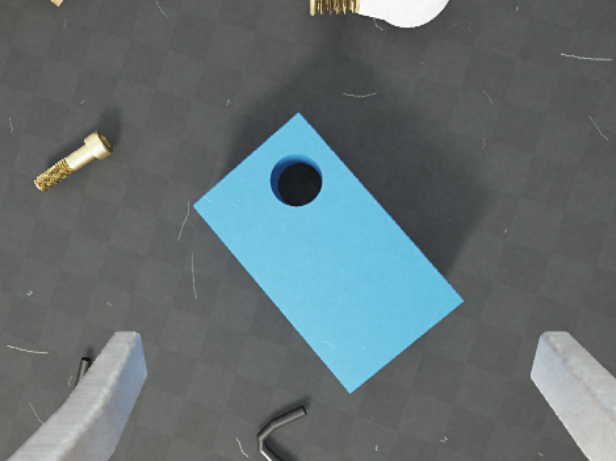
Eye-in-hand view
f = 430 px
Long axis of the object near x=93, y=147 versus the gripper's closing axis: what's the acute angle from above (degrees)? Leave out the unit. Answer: 32
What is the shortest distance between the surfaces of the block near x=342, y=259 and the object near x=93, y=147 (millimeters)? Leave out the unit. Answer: 67
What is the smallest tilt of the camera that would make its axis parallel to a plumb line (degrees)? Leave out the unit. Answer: 3
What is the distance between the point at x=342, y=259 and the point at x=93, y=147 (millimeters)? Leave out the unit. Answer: 156
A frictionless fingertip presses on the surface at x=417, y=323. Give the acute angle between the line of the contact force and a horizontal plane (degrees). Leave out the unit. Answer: 90
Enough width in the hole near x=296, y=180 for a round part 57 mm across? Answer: No.
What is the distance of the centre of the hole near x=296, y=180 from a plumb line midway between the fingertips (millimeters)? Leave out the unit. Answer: 55
